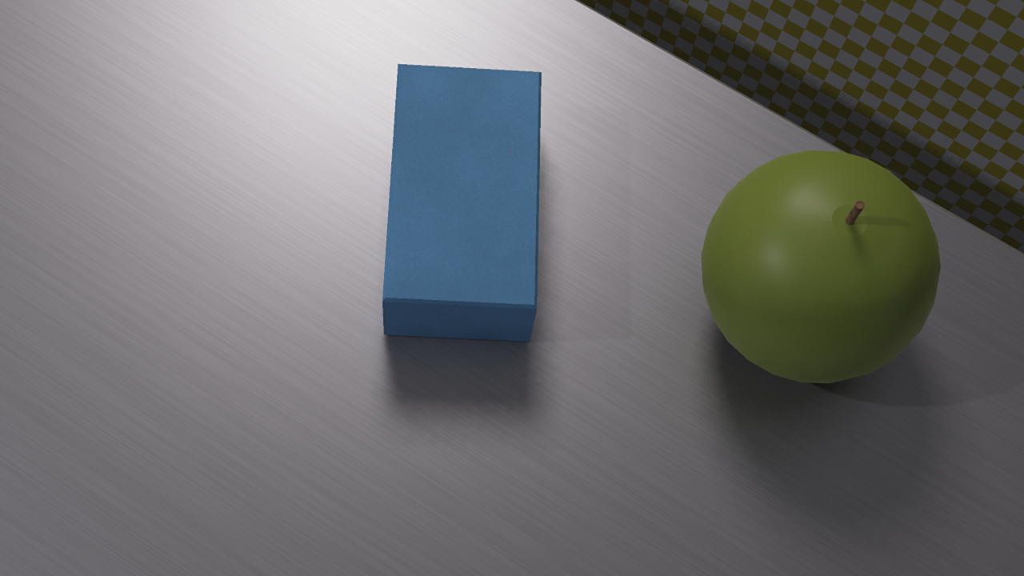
| the block at (463,204) distance from lens (cm) | 42.3 |
| sensor-to-surface at (743,462) distance (cm) | 42.9 |
| range the block at (463,204) to the surface at (867,242) (cm) | 11.8 |
| estimated depth of the surface at (439,281) (cm) | 41.3 |
| line length the surface at (439,281) to the surface at (303,327) (cm) | 5.1 |
